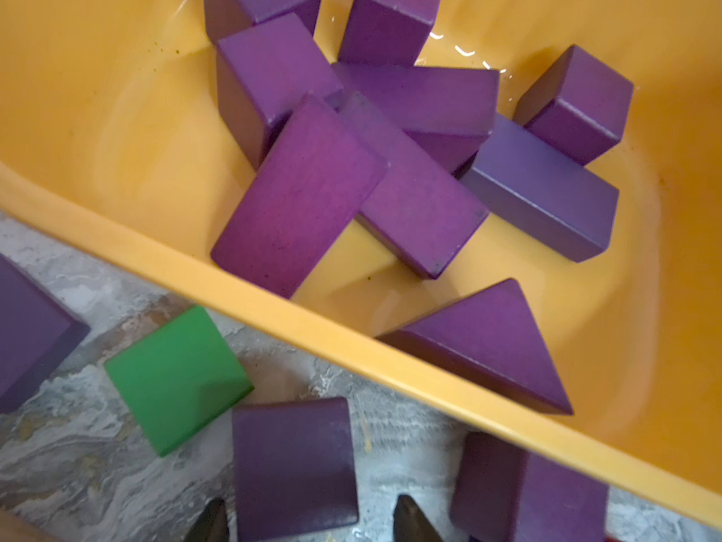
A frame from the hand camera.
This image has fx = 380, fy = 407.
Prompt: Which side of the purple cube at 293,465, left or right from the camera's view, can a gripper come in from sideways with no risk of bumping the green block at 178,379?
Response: Right

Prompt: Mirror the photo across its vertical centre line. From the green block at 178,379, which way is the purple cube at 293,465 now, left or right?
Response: Left

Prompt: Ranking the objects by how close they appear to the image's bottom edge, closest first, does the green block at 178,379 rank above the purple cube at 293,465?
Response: No

